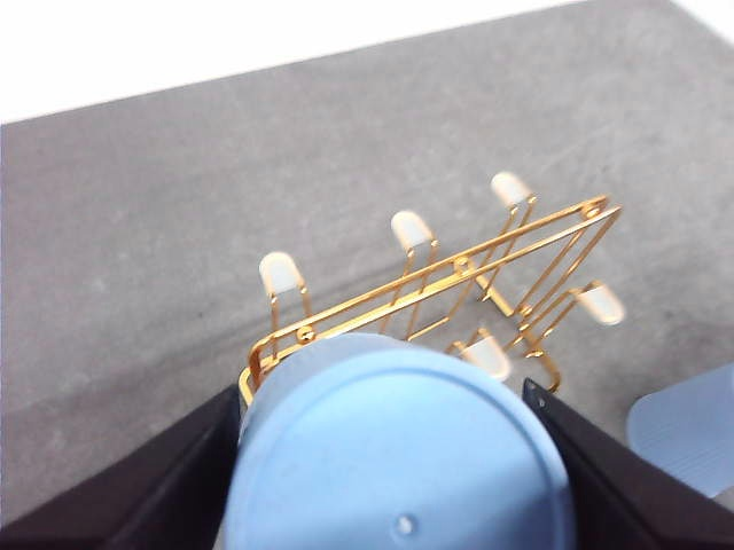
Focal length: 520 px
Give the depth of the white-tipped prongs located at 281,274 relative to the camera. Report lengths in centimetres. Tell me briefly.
About 29.5 centimeters from the camera.
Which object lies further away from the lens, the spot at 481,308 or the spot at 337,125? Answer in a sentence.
The spot at 337,125 is the more distant one.
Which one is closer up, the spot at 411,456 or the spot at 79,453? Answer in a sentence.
The spot at 411,456 is nearer the lens.
